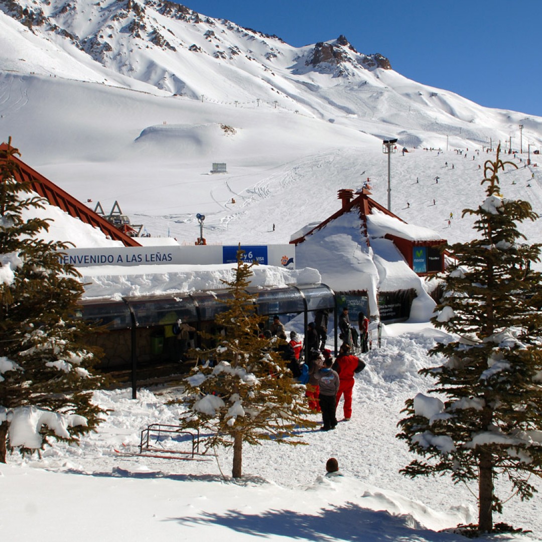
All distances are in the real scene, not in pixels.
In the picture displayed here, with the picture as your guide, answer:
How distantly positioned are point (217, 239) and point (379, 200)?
18.6m

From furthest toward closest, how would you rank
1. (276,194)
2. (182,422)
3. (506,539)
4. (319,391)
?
1. (276,194)
2. (319,391)
3. (182,422)
4. (506,539)

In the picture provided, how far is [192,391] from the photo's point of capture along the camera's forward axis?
6.98 meters

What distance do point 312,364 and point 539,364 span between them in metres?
5.50

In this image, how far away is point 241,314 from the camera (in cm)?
727

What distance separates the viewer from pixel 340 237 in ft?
71.8

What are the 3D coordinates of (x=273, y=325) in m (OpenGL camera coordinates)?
(0.05, -1.31, -13.26)

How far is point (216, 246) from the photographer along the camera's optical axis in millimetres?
16281

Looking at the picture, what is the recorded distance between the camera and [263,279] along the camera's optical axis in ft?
49.6

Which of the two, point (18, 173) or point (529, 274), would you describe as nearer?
point (529, 274)

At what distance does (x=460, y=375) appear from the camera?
21.2 ft

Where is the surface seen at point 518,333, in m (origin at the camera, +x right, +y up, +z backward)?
(3.09, -0.78, -6.84)

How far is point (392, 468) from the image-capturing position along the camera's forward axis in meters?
8.62

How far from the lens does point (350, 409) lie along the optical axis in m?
10.8

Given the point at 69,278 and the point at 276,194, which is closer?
the point at 69,278

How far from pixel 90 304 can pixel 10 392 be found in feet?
15.6

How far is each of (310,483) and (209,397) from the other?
219 centimetres

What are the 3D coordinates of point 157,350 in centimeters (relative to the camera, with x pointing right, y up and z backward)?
(-296, -207, -1428)

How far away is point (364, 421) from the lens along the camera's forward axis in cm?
1078

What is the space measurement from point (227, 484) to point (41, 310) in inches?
128

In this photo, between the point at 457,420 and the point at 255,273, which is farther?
the point at 255,273

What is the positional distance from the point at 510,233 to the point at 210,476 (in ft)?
16.7

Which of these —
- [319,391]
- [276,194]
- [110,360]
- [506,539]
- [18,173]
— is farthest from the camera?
[276,194]
